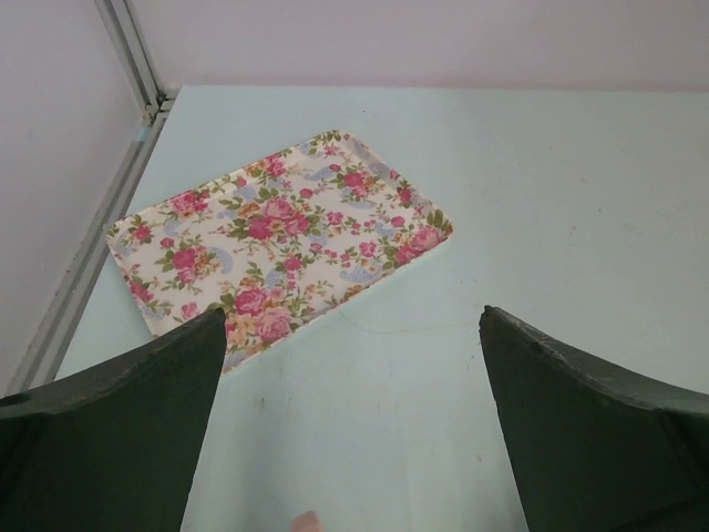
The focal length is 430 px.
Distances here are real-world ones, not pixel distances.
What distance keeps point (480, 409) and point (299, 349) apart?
0.15m

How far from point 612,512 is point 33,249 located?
51.1 centimetres

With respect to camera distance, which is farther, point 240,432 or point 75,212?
point 75,212

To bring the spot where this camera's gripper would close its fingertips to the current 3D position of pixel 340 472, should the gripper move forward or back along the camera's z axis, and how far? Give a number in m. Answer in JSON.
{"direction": "forward", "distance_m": 0.162}

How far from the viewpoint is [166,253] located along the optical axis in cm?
42.7

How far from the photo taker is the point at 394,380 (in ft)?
1.16

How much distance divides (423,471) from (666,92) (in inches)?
25.91

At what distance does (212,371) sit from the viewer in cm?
13.6

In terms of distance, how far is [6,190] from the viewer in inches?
15.38

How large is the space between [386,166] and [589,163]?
10.07 inches

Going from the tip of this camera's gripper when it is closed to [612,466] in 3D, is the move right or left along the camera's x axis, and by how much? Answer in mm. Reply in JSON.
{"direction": "right", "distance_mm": 45}

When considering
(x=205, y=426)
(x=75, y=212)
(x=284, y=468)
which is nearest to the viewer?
(x=205, y=426)

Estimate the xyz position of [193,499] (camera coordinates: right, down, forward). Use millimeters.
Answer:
(-115, 160, 299)

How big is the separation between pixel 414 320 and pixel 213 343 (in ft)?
0.89

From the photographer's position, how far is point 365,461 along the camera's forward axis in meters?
0.32

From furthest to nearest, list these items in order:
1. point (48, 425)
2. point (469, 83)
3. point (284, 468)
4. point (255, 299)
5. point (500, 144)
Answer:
point (469, 83) → point (500, 144) → point (255, 299) → point (284, 468) → point (48, 425)

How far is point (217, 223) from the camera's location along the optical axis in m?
0.45

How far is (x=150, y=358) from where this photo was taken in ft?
0.33

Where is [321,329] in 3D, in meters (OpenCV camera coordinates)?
(-0.032, 0.053, 0.382)

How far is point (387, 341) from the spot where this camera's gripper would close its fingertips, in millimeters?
233

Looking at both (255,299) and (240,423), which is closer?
(240,423)

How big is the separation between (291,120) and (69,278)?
0.32 metres

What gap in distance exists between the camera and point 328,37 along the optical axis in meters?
0.57

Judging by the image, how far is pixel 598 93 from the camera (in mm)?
625

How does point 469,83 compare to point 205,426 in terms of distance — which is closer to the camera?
point 205,426

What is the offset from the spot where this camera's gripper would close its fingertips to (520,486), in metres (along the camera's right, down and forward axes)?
(0.046, 0.041, -0.033)

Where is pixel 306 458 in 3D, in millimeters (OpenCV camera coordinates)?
(-38, 139, 317)
